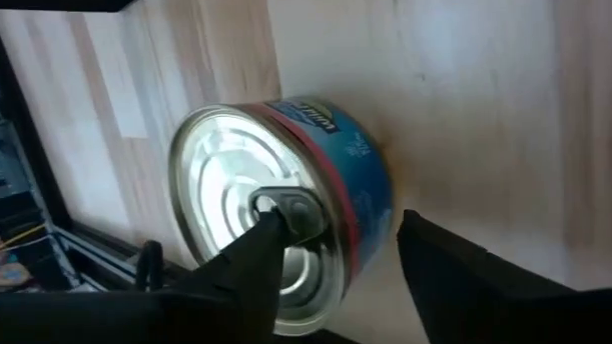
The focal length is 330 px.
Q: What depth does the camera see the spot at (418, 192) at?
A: It's about 4.5 in away.
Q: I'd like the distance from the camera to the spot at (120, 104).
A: I'd estimate 9.1 in.
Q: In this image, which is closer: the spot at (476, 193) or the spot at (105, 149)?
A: That's the spot at (476, 193).
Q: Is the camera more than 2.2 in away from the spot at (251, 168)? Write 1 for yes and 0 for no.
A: 1
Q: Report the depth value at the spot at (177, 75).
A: Somewhere near 7.0 in.
